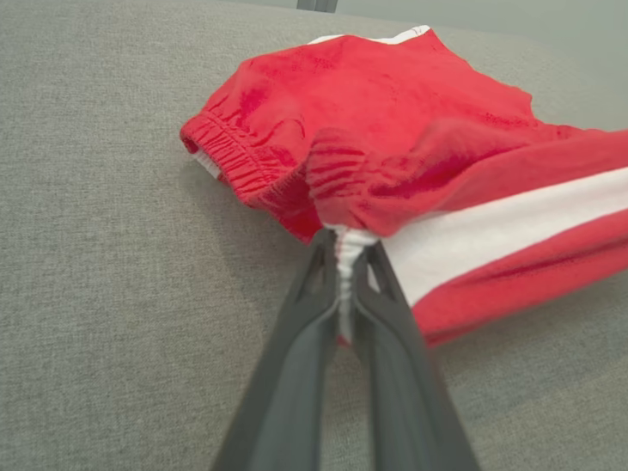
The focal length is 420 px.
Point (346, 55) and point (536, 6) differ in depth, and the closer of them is point (346, 55).
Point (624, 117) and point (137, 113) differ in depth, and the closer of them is point (137, 113).
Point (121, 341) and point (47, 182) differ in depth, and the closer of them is point (121, 341).
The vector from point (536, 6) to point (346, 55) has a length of 29 in.
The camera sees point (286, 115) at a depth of 10 in.
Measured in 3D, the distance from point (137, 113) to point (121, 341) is 6 in.
